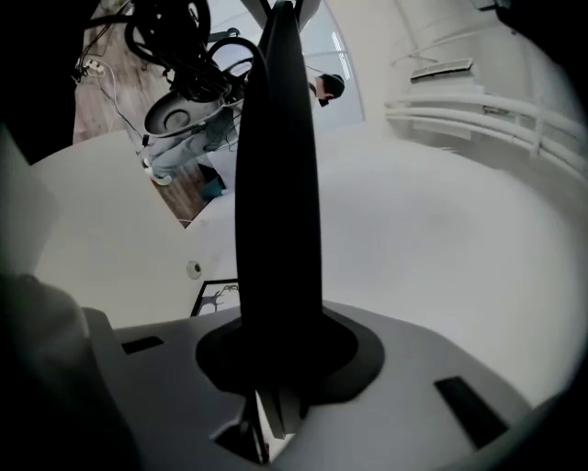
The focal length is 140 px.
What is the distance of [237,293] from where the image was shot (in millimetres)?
393

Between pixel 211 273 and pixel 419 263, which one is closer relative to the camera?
pixel 419 263

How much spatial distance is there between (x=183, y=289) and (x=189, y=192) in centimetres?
146.9

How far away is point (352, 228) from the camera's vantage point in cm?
45.5

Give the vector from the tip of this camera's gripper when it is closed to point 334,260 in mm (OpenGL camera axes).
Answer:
(122, -25, -279)

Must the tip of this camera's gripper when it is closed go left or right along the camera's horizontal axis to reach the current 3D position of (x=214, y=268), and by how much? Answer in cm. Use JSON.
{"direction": "left", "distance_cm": 32.7}

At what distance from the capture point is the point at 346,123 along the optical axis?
1721mm

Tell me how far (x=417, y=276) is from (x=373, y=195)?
40.8 centimetres

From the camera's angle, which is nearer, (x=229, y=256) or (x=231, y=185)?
(x=229, y=256)

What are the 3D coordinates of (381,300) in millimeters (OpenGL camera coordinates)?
(193, -148, -262)

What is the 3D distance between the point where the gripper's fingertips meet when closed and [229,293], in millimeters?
378

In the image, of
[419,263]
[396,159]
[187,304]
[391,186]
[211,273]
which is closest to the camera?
[419,263]

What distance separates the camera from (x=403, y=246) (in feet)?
1.103

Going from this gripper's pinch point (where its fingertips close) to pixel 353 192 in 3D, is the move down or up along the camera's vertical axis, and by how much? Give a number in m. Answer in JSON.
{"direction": "up", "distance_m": 0.248}

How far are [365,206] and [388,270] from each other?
0.301 meters

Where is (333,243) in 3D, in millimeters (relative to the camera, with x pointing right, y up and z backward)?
(126, -31, -435)

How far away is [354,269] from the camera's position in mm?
343

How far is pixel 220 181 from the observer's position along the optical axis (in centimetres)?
154.8

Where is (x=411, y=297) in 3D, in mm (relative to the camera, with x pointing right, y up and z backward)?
(257, -142, -238)

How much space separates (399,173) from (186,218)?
1.838 metres

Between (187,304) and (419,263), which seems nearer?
(419,263)

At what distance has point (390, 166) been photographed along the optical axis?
0.737m

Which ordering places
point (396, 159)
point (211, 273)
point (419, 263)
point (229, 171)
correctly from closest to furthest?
1. point (419, 263)
2. point (211, 273)
3. point (396, 159)
4. point (229, 171)

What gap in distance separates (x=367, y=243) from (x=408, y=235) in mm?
133

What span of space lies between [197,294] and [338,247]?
1.639 feet

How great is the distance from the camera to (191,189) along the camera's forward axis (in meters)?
1.381

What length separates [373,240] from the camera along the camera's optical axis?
1.279ft
